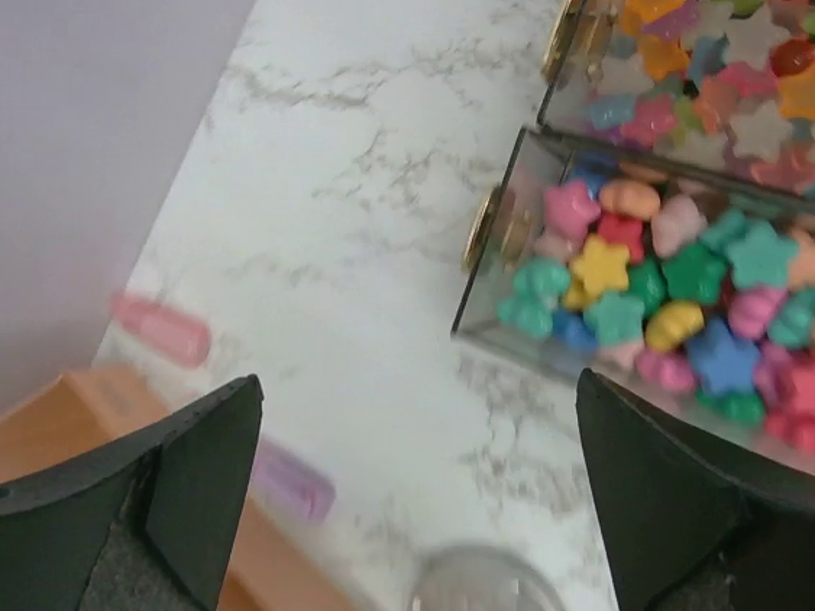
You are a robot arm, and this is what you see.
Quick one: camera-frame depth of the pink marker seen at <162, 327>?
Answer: 14.0 in.
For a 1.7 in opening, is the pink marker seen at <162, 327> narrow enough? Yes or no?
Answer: yes
